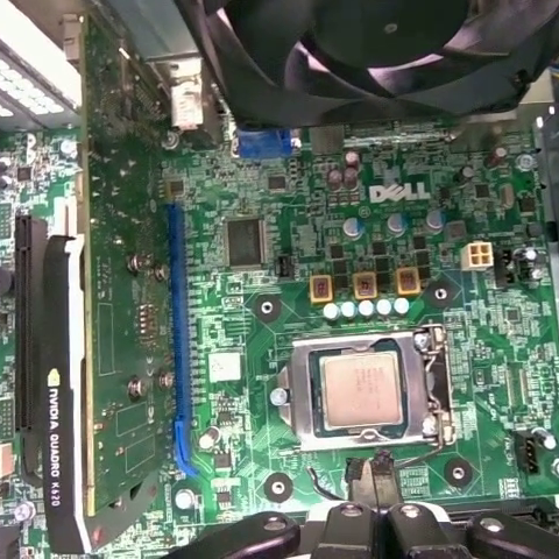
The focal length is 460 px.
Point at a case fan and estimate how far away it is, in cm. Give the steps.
Position in the image: (376, 52)
Edges: (206, 64), (549, 64)
Apparent size = 549 − 206 = 343 px
Actual size ≈ 9.4 cm
Depth = focal length × actual size ÷ apparent size = 460 × 9.4 ÷ 343 = 12.6 cm
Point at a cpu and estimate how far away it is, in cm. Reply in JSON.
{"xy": [359, 391], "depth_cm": 19.0}
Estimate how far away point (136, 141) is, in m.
0.165
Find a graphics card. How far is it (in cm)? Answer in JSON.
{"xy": [56, 384], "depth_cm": 12.6}
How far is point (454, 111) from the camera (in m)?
0.153
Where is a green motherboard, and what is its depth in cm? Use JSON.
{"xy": [481, 338], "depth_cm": 19.8}
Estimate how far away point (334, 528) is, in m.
0.100
